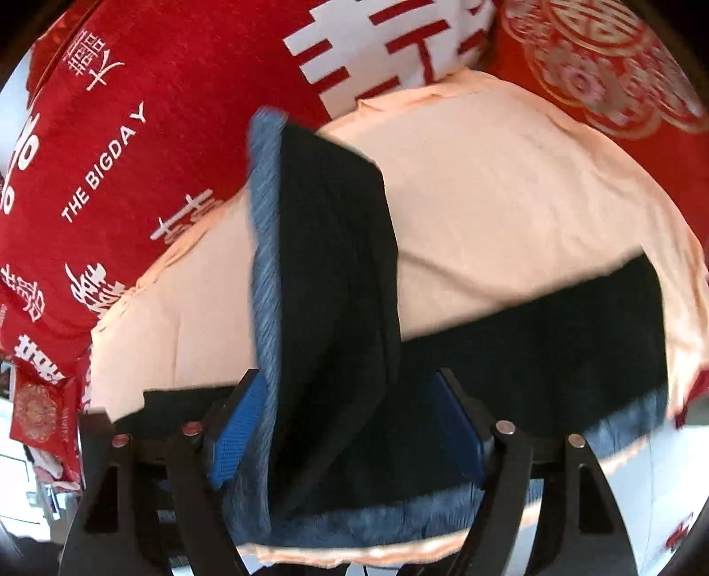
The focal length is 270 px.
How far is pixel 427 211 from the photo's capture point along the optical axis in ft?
0.766

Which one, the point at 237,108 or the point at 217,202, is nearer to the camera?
the point at 237,108

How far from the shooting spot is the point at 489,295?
0.598 feet

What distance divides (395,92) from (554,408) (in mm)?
436

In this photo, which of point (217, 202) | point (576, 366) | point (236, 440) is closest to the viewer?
point (236, 440)

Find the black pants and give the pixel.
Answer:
[332, 265]

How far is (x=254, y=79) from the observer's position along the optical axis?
270 mm

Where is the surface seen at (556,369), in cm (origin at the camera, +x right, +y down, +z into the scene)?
(13.7, 4.5, 13.8)

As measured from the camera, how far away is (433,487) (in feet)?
0.485

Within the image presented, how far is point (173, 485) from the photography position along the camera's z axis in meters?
0.045

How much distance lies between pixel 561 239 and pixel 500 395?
0.442 feet

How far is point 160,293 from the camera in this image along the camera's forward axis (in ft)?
1.395

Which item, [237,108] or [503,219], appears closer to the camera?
[503,219]

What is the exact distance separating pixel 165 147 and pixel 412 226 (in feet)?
1.319

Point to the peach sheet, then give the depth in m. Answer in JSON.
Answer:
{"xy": [509, 199], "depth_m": 0.201}

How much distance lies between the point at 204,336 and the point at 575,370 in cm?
37.0

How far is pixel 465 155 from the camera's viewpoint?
24.0cm

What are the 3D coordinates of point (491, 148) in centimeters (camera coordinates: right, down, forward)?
(15.2, -16.3, 22.9)

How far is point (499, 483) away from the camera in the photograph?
0.154 ft
